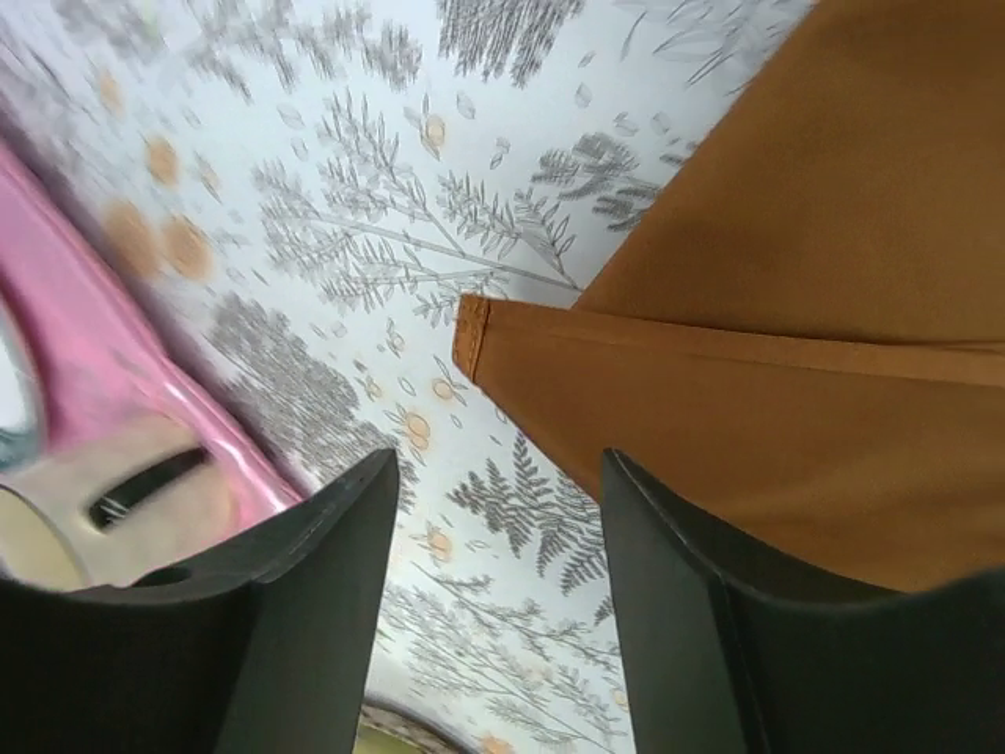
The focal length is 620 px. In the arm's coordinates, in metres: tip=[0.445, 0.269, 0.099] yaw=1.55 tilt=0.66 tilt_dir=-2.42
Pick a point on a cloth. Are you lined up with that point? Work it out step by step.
Cloth: pixel (787, 341)
Where the gripper would land if lowered straight down: (574, 390)
Offset right in the image ≈ 0.057 m
Offset up in the image ≈ 0.018 m
Image right, in the arm's axes = (cos(yaw), sin(yaw)) = (cos(1.55), sin(1.55)) = (0.021, 1.000)
Image up, in the arm's axes = (-sin(yaw), cos(yaw)) = (-1.000, 0.021)
Move = offset right · image right + offset up · image up = 0.057 · (0.021, 1.000) + 0.018 · (-1.000, 0.021) = (-0.017, 0.057) m
Goal = tip + move = (0.445, 0.269) + (-0.017, 0.057) = (0.428, 0.326) m
Distance to move = √((-0.017)² + 0.057²) = 0.059 m
Lined up (within 0.02 m)? 0.059 ≥ 0.02, so no
